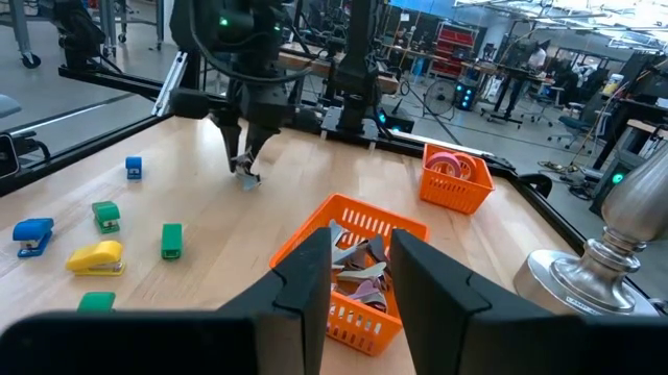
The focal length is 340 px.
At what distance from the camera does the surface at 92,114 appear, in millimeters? Roughly 2381 mm from the viewpoint.
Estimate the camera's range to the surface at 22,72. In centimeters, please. Maybe 272.8 cm.
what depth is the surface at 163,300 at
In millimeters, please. Maybe 270 mm.
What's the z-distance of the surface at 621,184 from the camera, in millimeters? Close to 331 mm.
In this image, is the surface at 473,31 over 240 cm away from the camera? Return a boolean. True
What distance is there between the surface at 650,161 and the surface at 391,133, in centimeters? Estimated: 50.4 cm.
